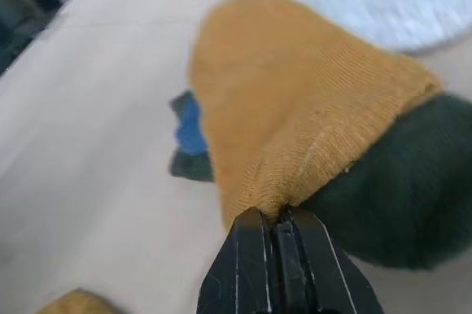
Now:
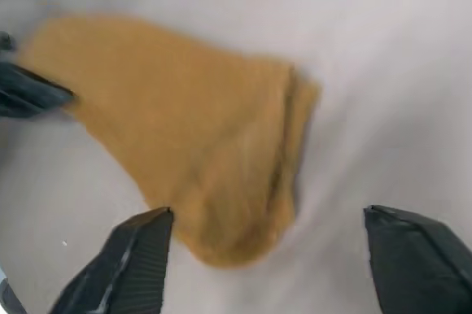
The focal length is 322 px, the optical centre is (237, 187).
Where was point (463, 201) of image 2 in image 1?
out of view
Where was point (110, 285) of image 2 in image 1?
on the gripper
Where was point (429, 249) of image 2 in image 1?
on the gripper
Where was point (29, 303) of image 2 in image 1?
out of view
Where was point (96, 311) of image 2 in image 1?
on the gripper
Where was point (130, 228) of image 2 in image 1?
on the gripper
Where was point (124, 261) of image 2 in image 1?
on the gripper
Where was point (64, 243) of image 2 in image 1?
out of view
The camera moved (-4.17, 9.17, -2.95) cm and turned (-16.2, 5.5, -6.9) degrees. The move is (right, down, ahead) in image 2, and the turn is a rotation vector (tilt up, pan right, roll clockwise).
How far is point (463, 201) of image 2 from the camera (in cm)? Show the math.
Same point in image 1: out of view, so can't triangulate
Depth ≈ 11.8 cm
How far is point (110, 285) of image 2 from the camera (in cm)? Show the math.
Same point in image 1: it moves with the camera, so can't triangulate
Depth ≈ 6.1 cm
